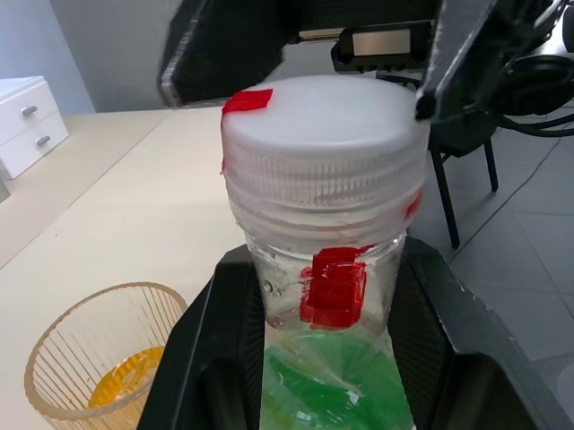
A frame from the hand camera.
Estimate how far pixel x=49, y=219 lies from pixel x=422, y=243 in the physical scene. Tell me briefly.
Answer:
Just about 452 mm.
Estimate how far pixel x=364, y=410 lies from pixel x=306, y=417 in the physical scene. Tell me briefly.
Answer:
Just about 16 mm.
Estimate how far pixel x=216, y=60 lies from pixel x=190, y=55 in the physical scene. Tell me briefly.
Answer:
Just about 8 mm.
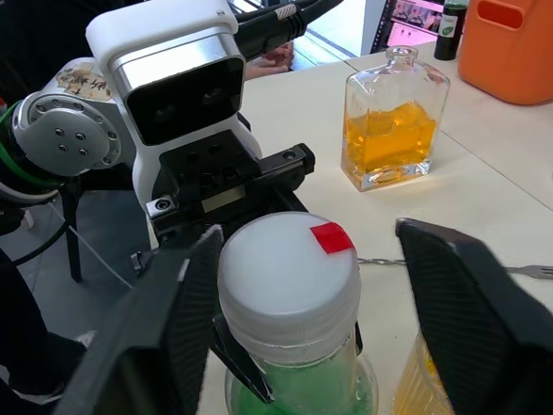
Estimate how far pixel x=261, y=235 lies from pixel x=309, y=228 in the physical scene. Tell me briefly.
Answer:
Just about 13 mm.
Estimate how far pixel x=504, y=78 lies from pixel x=229, y=95 in the physical scene. Tell me briefly.
Answer:
Just about 541 mm.
Estimate how far pixel x=266, y=13 lies from pixel x=202, y=348 in the physical scene. Tell me briefly.
Answer:
Just about 123 mm.
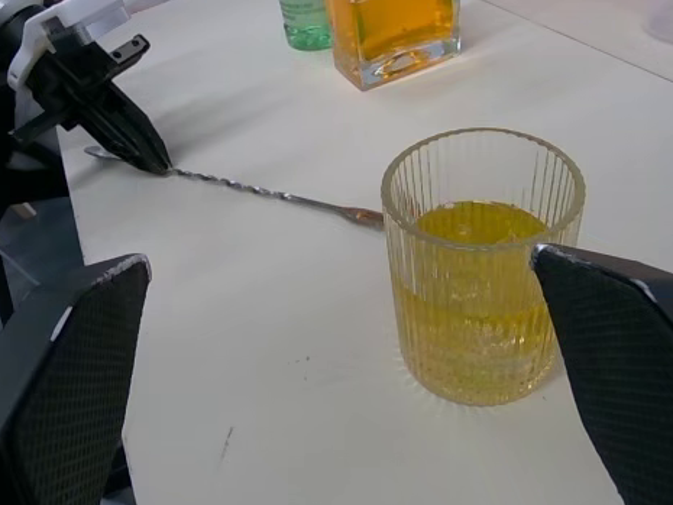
Estimate how far pixel x=403, y=387 lies from pixel x=304, y=482 in the physical scene. Tell me briefly.
Answer:
Just about 59 mm.
Estimate how far pixel x=433, y=248 lies from pixel x=443, y=358 in the physical scene. Tell me briefly.
Answer:
Just about 61 mm.
Estimate how far pixel x=385, y=355 lies from pixel x=317, y=436 in the physical scene. Tell me briefly.
Answer:
Just about 50 mm.
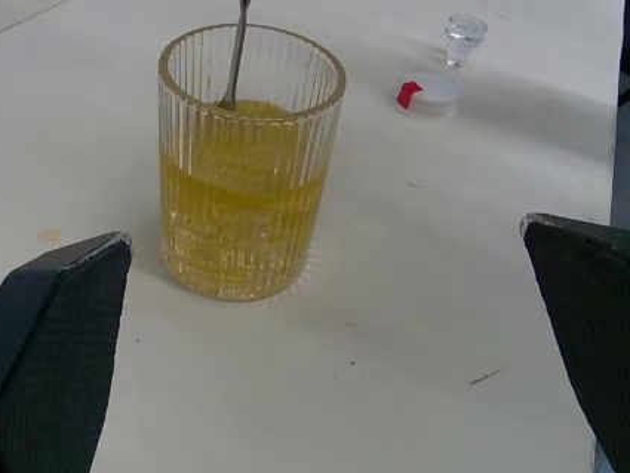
Estimate how far pixel x=52, y=352 lies from pixel x=233, y=350 in the physical scene. Tell me briefly.
Answer:
Just about 170 mm.
Estimate how far pixel x=489, y=368 lies from pixel x=316, y=411 in the physical scene. Tell me briefly.
Answer:
Just about 74 mm.
Estimate how far pixel x=175, y=186 lies from pixel x=553, y=251 in the physical scene. Tell me briefly.
Answer:
Just about 152 mm.
